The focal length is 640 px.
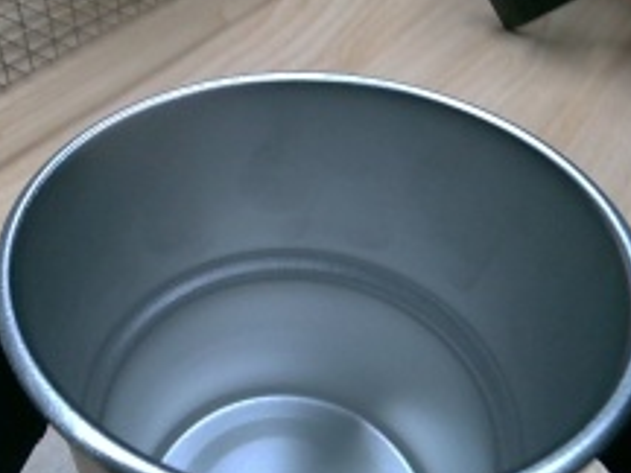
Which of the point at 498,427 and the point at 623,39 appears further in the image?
the point at 623,39

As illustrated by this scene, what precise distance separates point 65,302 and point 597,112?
252mm

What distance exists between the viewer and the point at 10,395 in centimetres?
7.3

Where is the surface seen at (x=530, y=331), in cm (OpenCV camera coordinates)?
(3.0, 1.3, 9.3)

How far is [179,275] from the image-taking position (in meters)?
0.104

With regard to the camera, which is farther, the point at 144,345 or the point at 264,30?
the point at 264,30

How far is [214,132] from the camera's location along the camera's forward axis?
0.095 m

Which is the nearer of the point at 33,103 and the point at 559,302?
the point at 559,302

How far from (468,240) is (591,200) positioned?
0.81 inches

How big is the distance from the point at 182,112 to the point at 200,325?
4.2 cm

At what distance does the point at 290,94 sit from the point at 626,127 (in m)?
0.217

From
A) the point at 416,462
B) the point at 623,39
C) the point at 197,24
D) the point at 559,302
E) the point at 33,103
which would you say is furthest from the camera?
the point at 623,39

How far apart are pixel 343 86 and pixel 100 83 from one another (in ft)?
0.639

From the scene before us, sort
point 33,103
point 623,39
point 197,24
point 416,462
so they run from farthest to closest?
1. point 623,39
2. point 197,24
3. point 33,103
4. point 416,462

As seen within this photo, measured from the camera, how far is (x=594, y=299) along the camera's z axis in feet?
0.268

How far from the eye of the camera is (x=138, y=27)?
296 mm

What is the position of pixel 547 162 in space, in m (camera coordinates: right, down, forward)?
(0.030, -0.010, 0.087)

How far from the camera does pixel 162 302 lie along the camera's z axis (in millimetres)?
104

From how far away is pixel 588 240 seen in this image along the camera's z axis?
83 mm

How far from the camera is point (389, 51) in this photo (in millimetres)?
299

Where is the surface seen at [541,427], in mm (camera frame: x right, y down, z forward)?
(30, 25, 88)

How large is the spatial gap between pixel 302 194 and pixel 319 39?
0.706 ft

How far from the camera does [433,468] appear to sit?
116 millimetres
